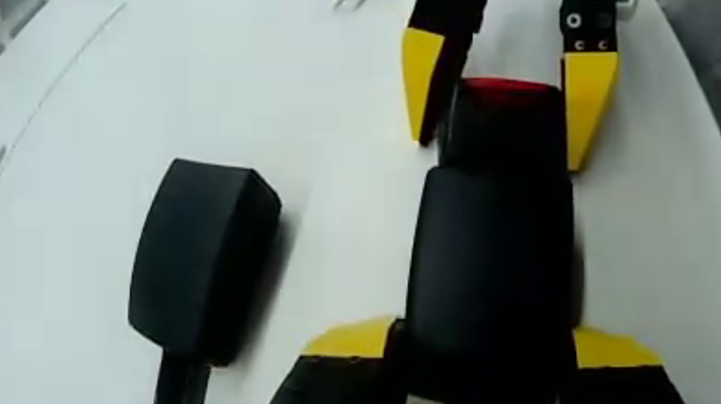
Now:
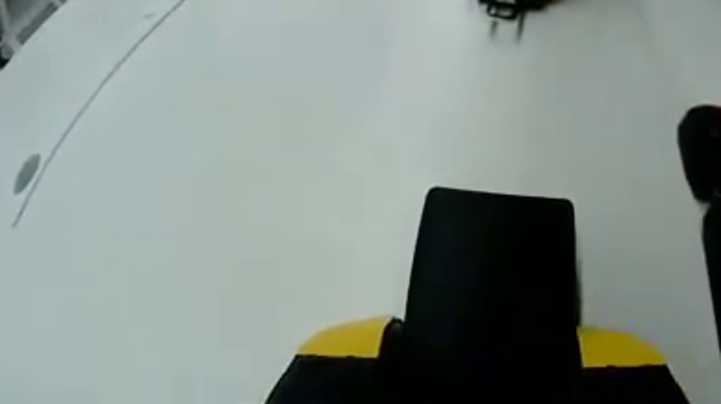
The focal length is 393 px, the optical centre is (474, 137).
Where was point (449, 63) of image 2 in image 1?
[285, 37]
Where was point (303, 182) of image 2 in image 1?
[149, 142]
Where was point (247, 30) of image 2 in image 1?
[158, 20]
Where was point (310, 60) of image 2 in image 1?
[189, 43]
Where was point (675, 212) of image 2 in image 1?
hidden
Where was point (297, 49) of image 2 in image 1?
[184, 34]
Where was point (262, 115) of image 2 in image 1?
[142, 91]
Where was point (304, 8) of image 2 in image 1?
out of view
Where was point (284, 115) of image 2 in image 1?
[156, 90]
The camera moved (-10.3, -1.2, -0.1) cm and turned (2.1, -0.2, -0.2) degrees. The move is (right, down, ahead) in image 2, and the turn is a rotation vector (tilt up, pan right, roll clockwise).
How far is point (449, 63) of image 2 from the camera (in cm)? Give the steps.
Same point in image 1: (285, 37)
Lens distortion: too large to triangulate
Depth: about 22.5 cm
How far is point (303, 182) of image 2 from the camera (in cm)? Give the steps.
Same point in image 1: (149, 142)
Lens distortion: too large to triangulate
Depth: about 16.6 cm
